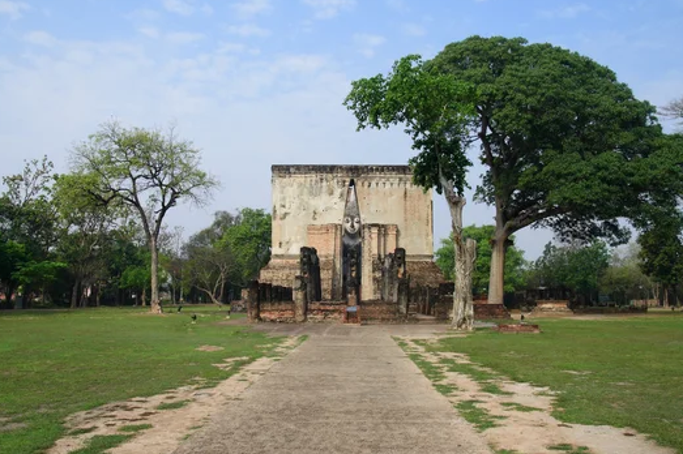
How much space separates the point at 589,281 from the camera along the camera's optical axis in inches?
2490

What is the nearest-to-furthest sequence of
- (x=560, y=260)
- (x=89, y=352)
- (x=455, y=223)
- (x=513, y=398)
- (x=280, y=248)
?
(x=513, y=398), (x=89, y=352), (x=455, y=223), (x=280, y=248), (x=560, y=260)

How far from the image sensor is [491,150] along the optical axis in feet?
108

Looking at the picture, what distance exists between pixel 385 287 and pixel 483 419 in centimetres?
2566

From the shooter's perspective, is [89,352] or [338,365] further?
[89,352]

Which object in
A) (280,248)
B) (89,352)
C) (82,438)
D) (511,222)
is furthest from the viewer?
(280,248)

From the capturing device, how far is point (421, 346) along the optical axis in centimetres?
1557

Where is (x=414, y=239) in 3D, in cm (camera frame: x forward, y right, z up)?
(3963, 433, -73)

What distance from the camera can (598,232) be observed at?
3422cm

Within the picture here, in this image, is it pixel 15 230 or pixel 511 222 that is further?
pixel 15 230

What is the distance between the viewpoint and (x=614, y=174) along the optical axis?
89.2 feet

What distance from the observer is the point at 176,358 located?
12.6m

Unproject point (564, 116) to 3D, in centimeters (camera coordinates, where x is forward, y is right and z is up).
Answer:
(2821, 944, 466)

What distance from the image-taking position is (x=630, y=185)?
2804cm

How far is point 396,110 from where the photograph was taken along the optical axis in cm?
2186

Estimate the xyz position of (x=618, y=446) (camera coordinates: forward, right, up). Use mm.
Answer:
(5603, 2324, -1847)

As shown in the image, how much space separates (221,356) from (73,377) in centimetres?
354

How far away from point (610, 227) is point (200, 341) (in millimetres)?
24460

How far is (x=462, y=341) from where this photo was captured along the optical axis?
1690 centimetres

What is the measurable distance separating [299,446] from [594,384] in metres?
5.22

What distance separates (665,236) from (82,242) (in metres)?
41.7

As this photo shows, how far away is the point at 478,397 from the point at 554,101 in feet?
74.6

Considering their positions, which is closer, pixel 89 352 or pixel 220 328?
pixel 89 352
